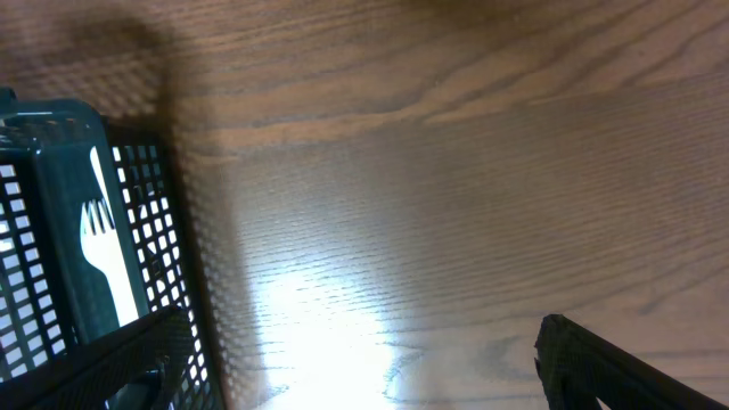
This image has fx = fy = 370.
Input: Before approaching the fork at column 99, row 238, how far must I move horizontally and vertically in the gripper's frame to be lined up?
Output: Shift 19.7 cm to the left and 6.7 cm down.
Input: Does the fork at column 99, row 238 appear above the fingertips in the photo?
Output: Yes.
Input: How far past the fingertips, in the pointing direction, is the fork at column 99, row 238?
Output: 16.6 cm in the pointing direction.
